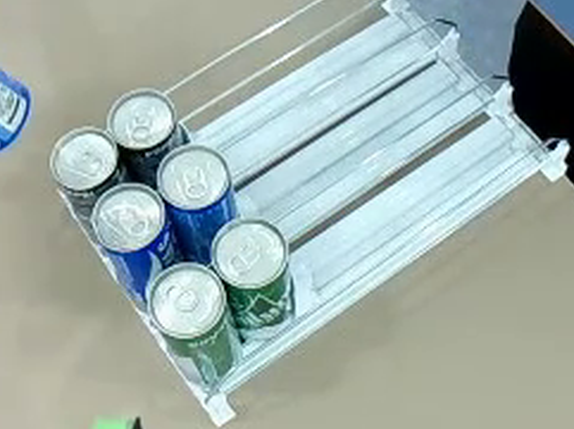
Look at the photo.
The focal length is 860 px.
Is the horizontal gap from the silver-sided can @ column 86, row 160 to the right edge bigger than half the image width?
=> Yes.
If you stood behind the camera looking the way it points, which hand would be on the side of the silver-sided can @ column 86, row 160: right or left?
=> Left.
